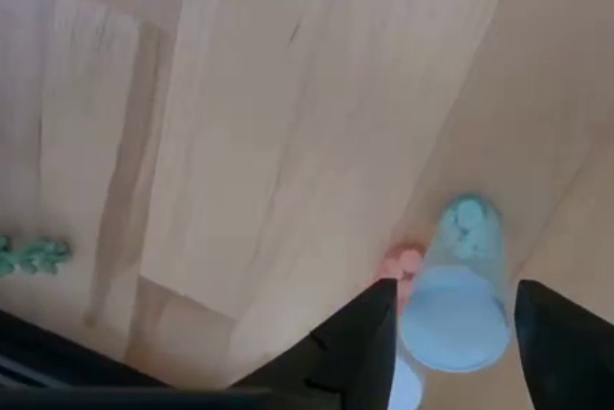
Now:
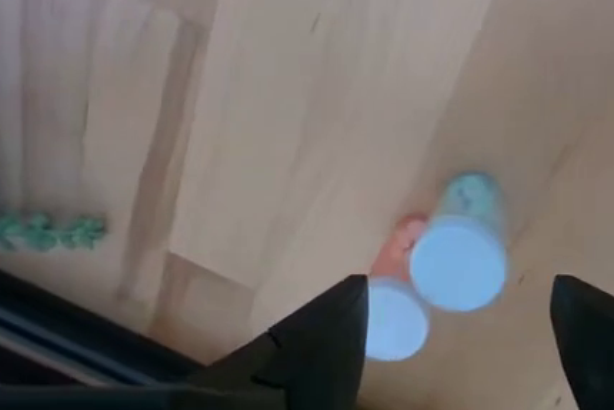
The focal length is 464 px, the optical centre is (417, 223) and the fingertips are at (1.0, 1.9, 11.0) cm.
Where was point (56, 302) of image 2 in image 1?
[21, 327]
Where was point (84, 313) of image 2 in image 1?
[53, 339]
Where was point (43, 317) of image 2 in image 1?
[7, 345]
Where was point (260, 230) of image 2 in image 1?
[239, 257]
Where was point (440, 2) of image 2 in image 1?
[434, 9]
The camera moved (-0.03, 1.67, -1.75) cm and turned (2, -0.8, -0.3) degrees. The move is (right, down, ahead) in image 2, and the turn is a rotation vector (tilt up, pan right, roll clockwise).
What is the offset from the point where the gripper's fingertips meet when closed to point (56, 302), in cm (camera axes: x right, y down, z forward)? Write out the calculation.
Match in image 1: (21, 327)
Lens distortion: small
Corrected for the turn = (21, 327) rotated by (-2, 0.8, 0.3) degrees = (28, 341)
Disparity in y = 341 - 302 = 39 px
Pixels from centre = 341 - 223 = 118 px
Depth = (focal length * move down - pixels from centre * move ahead) / disparity = (464 * 1.67 - 118 * (-1.75)) / 39 = (774.88 - (-206.5)) / 39 = 981.38 / 39 = 25.2 cm
Right of the camera ~ -19.9 cm
Down from the camera ~ 4.3 cm
Offset = (right, down, depth) - fingertips = (-19.9, 4.3, 25.2) - (1.0, 1.9, 11.0) = (-20.9, 2.4, 14.2) cm
Between the fingers? no
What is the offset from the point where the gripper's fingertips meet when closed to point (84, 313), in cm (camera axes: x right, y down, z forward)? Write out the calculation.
Match in image 1: (53, 339)
Lens distortion: small
Corrected for the turn = (53, 339) rotated by (-2, 0.8, 0.3) degrees = (59, 353)
Disparity in y = 353 - 313 = 40 px
Pixels from centre = 353 - 223 = 130 px
Depth = (focal length * move down - pixels from centre * move ahead) / disparity = (464 * 1.67 - 130 * (-1.75)) / 40 = (774.88 - (-227.5)) / 40 = 1002.38 / 40 = 25.1 cm
Right of the camera ~ -18.2 cm
Down from the camera ~ 4.9 cm
Offset = (right, down, depth) - fingertips = (-18.2, 4.9, 25.1) - (1.0, 1.9, 11.0) = (-19.2, 3.0, 14.1) cm
Between the fingers? no
